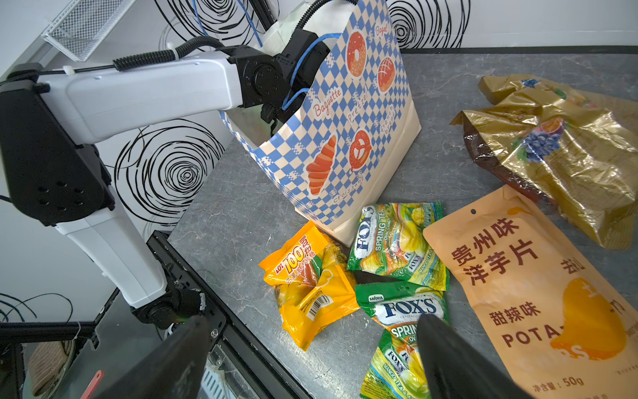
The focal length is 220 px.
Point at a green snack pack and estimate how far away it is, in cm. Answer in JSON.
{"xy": [393, 251], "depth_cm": 34.5}
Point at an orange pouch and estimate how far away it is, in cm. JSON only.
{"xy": [309, 277], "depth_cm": 36.9}
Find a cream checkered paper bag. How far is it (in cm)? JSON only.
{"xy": [331, 158], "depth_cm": 27.6}
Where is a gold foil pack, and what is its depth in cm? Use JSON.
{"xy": [550, 139], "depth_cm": 30.9}
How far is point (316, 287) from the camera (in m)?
0.339
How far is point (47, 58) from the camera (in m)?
0.423
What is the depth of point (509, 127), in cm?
34.0
